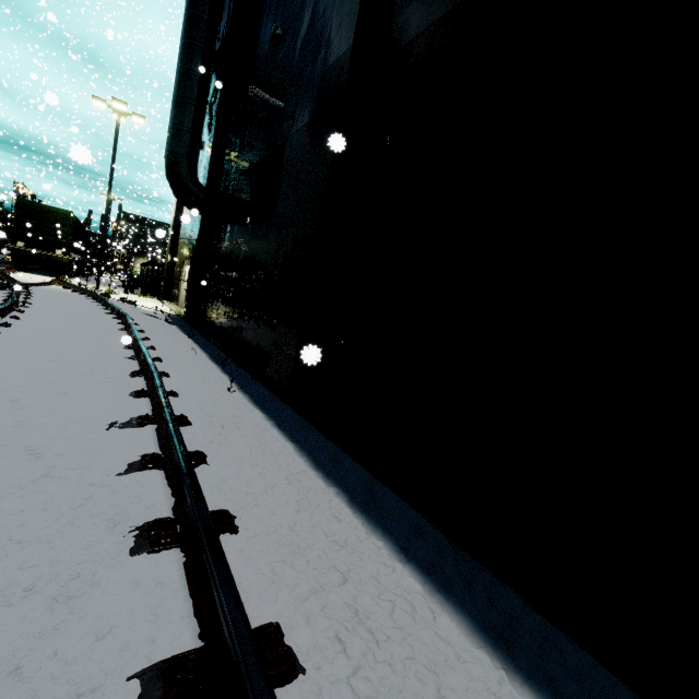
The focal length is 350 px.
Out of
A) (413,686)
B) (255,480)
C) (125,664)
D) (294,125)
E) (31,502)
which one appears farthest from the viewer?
(294,125)

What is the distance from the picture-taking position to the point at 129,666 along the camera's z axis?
4.08 ft

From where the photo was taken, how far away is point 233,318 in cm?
982

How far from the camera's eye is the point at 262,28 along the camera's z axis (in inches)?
416

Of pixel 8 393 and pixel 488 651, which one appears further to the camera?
pixel 8 393

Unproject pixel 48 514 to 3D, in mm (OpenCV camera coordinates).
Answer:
(-1639, 902, 1904)

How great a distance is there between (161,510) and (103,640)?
0.81 metres

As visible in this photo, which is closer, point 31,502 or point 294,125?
point 31,502

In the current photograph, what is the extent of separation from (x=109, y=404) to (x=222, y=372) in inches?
106

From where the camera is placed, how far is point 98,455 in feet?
8.43

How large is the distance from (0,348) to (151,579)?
4.86 m

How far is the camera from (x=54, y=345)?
5391 mm

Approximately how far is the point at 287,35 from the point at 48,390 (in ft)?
31.5

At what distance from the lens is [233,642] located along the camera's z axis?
47.8 inches

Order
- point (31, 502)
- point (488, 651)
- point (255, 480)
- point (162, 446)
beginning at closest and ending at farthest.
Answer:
point (488, 651) < point (31, 502) < point (255, 480) < point (162, 446)

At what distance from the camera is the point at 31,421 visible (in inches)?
116

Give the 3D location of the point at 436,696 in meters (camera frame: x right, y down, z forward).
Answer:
(0.34, 1.37, 1.38)

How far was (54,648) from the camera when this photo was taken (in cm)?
127

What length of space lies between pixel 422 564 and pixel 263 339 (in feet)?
20.0

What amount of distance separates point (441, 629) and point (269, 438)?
233 cm

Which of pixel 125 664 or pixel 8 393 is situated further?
pixel 8 393

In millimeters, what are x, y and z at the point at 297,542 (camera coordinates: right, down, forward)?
(-306, 1135, 2059)

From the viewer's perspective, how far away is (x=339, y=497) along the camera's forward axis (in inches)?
113
